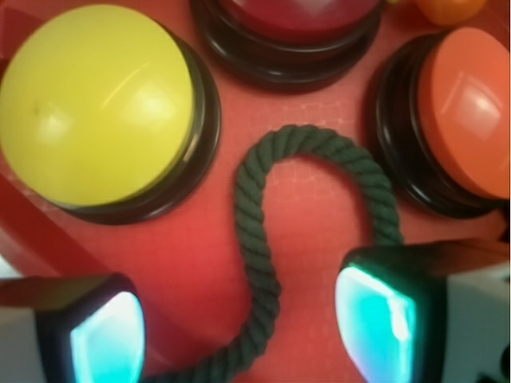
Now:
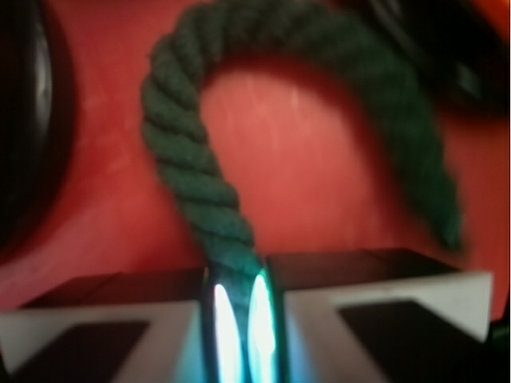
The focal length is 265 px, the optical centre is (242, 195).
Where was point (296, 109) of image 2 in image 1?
[323, 188]
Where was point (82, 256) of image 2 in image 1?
[182, 237]
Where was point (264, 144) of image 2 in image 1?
[301, 202]
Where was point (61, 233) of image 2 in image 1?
[175, 221]
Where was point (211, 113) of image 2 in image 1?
[278, 178]
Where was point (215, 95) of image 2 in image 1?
[282, 169]
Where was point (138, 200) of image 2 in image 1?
[224, 214]
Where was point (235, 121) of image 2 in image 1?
[289, 186]
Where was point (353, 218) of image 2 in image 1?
[340, 256]
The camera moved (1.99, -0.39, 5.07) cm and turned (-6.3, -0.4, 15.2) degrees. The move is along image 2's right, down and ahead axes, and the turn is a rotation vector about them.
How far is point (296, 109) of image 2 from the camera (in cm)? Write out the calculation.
Same point in image 1: (323, 188)
Lens distortion: small
With the camera's turn undone = (323, 188) rotated by (6.3, 0.4, -15.2) degrees = (317, 137)
Parallax in y = 137 - 109 = 28 px
Pixels from centre = 137 - 195 = -58 px
Depth = (focal length * move down - pixels from centre * move ahead) / parallax = (265 * (-0.39) - (-58) * 5.07) / 28 = (-103.35 - (-294.06)) / 28 = 190.71 / 28 = 6.8 cm
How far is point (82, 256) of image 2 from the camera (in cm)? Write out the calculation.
Same point in image 1: (182, 237)
Lens distortion: too large to triangulate
Depth ~ 6.6 cm
